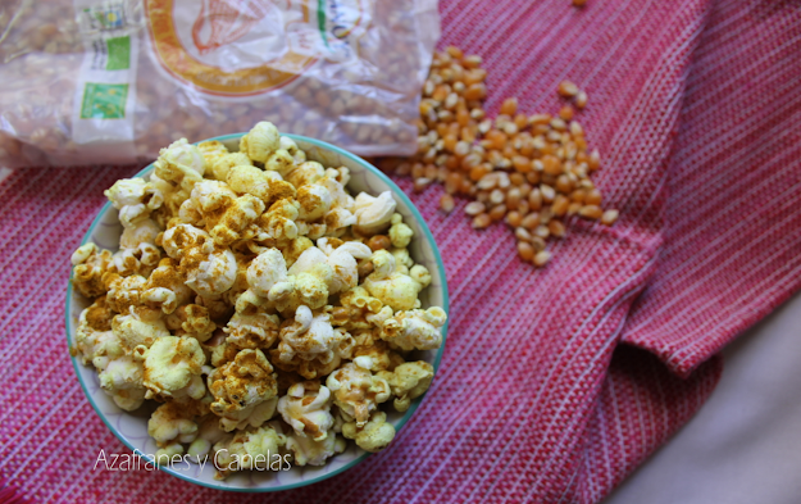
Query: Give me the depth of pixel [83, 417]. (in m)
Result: 0.339 m.
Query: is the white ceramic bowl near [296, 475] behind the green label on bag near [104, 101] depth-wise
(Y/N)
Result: N.
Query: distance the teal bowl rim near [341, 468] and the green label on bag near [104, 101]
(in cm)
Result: 20.0 cm.
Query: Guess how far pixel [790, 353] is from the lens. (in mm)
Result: 376 mm.
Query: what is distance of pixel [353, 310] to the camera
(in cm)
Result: 27.2 cm.
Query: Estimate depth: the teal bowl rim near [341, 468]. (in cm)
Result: 28.4 cm.
